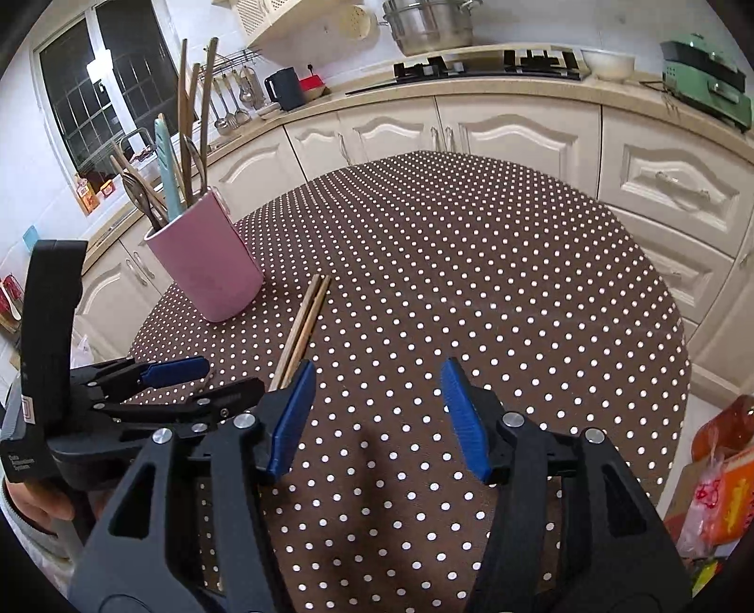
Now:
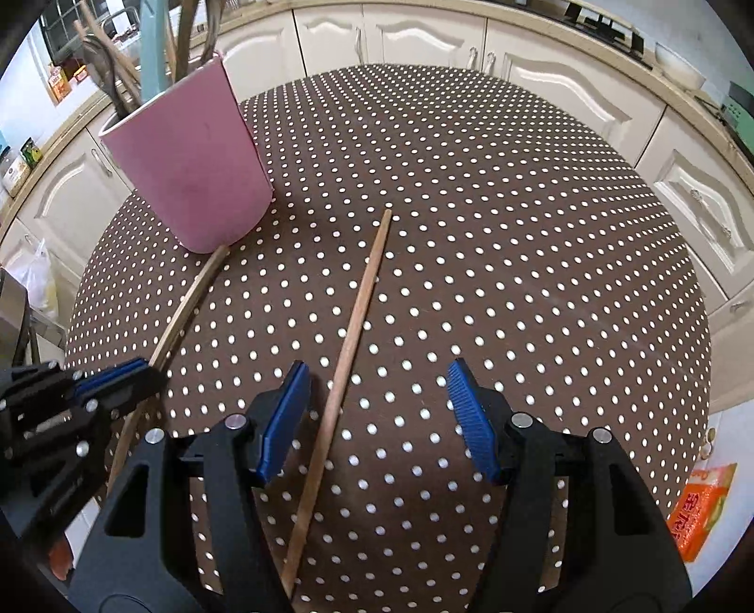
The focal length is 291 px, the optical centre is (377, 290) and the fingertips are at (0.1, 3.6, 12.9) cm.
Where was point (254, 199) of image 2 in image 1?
[248, 284]
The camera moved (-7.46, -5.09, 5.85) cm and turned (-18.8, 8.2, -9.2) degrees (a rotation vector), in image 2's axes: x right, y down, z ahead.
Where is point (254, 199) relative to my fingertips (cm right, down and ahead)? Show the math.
Match in image 1: (248, 284)
Lens distortion: too large to triangulate
Depth by eye ≈ 15.1 cm
Right of the camera ≈ -7.1 cm
Down from the camera ≈ -5.2 cm
Offset = (right, down, depth) − fingertips = (-7.1, -5.2, 15.1) − (0.1, 3.6, 12.9) = (-7.2, -8.8, 2.2) cm
Would the fingertips close on that exact spot? no
